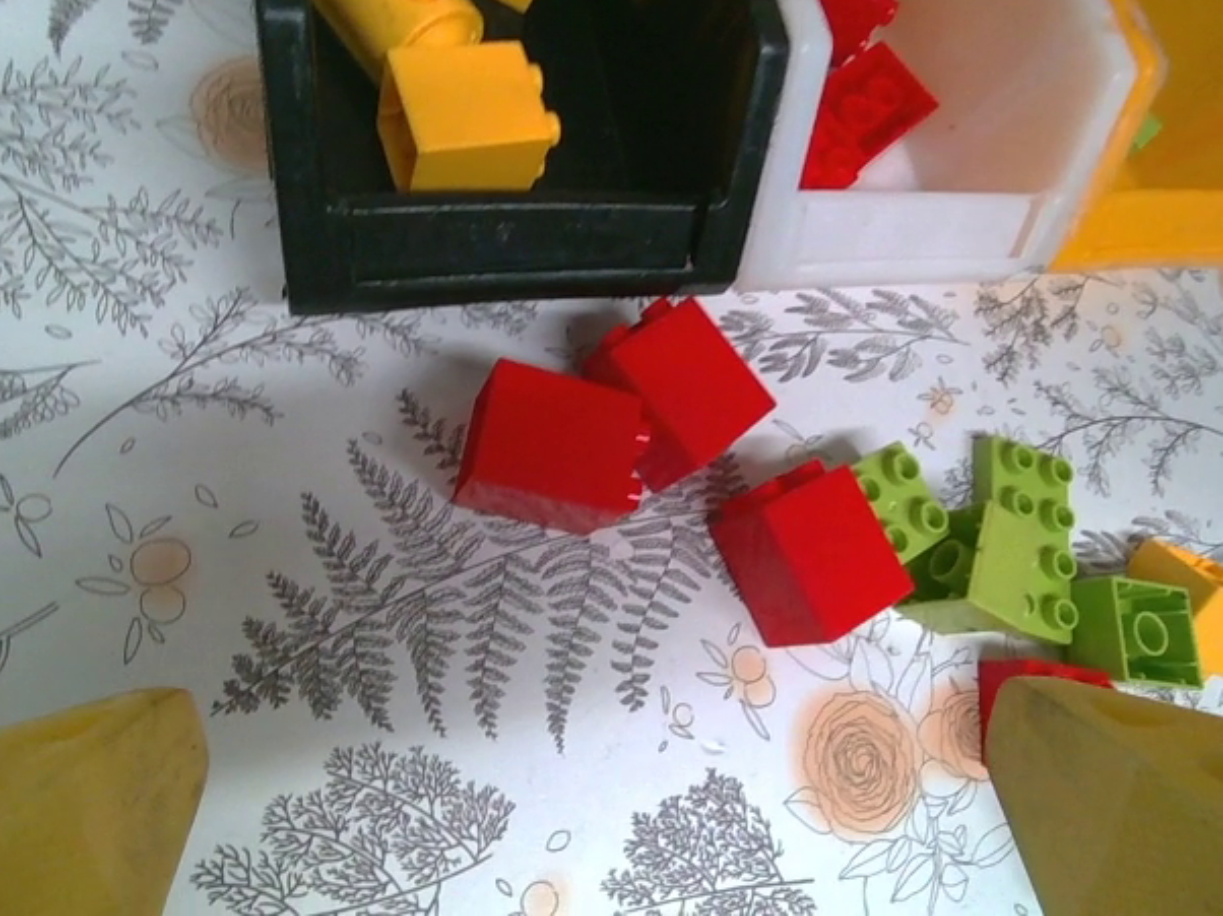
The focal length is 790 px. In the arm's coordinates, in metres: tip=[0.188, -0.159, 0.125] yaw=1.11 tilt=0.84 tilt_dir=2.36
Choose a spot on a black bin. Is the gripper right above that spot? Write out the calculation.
Black bin: at (512, 248)
Going straight down, the gripper lands at: (441, 712)
Error right in the image ≈ 0.007 m
Error up in the image ≈ 0.110 m
Image right, in the arm's axes = (cos(yaw), sin(yaw)) = (cos(1.11), sin(1.11)) = (0.445, 0.896)
Image up, in the arm's axes = (-sin(yaw), cos(yaw)) = (-0.896, 0.445)
Move = error right · image right + error up · image up = 0.007 · (0.445, 0.896) + 0.110 · (-0.896, 0.445) = (-0.095, 0.055) m
Goal = tip + move = (0.188, -0.159) + (-0.095, 0.055) = (0.093, -0.104) m
Length of the move = √((-0.095)² + 0.055²) = 0.110 m
Lined up (within 0.02 m)? 0.110 ≥ 0.02, so no
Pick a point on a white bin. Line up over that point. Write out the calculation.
White bin: at (941, 214)
Going straight down, the gripper lands at: (441, 712)
Error right in the image ≈ 0.138 m
Error up in the image ≈ 0.141 m
Image right, in the arm's axes = (cos(yaw), sin(yaw)) = (cos(1.11), sin(1.11)) = (0.445, 0.896)
Image up, in the arm's axes = (-sin(yaw), cos(yaw)) = (-0.896, 0.445)
Move = error right · image right + error up · image up = 0.138 · (0.445, 0.896) + 0.141 · (-0.896, 0.445) = (-0.065, 0.186) m
Goal = tip + move = (0.188, -0.159) + (-0.065, 0.186) = (0.123, 0.027) m
Length of the move = √((-0.065)² + 0.186²) = 0.197 m
Lined up to begin with (within 0.02 m)? 0.197 ≥ 0.02, so no
